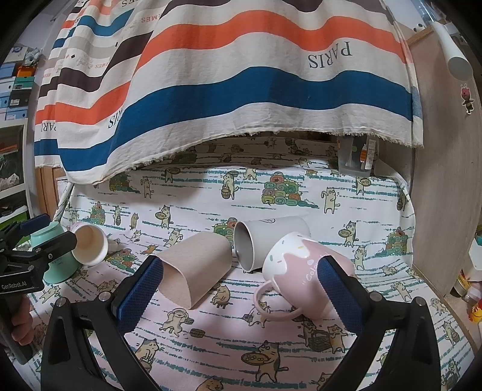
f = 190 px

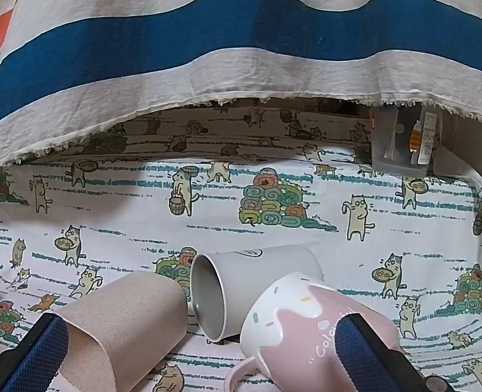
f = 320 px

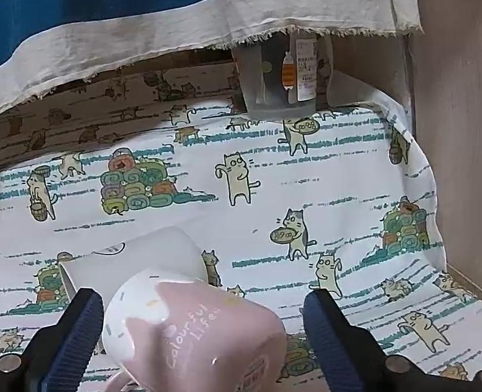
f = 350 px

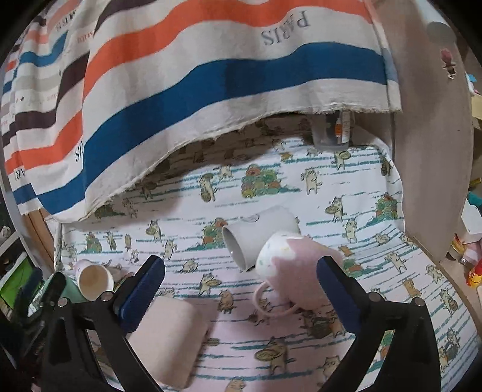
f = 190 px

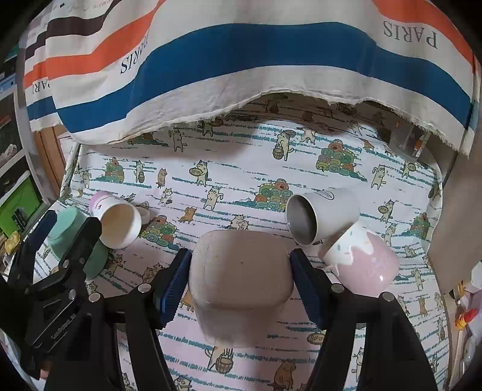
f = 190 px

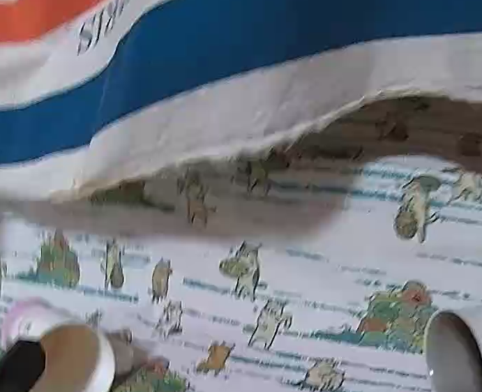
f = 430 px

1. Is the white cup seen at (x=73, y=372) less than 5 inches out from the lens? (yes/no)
No
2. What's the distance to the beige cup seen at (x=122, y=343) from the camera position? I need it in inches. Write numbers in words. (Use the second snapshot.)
Seven inches
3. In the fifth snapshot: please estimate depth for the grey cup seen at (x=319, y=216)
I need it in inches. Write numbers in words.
Nine inches
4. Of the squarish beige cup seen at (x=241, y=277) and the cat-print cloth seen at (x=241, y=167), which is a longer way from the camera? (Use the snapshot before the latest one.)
The cat-print cloth
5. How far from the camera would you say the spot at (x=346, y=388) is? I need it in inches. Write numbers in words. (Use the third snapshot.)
Three inches
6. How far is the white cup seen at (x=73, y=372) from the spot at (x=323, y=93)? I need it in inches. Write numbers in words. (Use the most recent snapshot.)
Eleven inches
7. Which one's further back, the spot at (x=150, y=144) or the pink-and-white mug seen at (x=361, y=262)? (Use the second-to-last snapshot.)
The spot at (x=150, y=144)
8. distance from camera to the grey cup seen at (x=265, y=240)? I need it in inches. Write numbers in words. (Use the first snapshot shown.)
Ten inches
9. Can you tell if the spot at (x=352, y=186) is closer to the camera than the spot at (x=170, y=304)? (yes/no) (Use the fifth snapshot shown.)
No
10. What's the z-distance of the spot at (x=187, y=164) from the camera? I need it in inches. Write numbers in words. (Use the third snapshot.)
Thirteen inches
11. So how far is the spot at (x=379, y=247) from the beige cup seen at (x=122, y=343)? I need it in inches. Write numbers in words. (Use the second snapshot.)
Eleven inches
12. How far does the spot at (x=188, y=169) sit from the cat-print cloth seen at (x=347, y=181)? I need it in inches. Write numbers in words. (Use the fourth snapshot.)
Thirteen inches
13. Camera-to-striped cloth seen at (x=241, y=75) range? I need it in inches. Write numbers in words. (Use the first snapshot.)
Ten inches
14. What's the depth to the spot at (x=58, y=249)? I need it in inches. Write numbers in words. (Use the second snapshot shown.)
Fourteen inches
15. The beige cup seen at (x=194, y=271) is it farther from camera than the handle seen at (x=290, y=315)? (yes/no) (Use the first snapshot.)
Yes
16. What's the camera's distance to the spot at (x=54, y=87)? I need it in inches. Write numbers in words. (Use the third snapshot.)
Nine inches
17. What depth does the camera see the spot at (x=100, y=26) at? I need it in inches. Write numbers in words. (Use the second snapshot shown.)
Ten inches
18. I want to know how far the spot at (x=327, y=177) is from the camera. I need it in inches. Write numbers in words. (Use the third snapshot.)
Fourteen inches
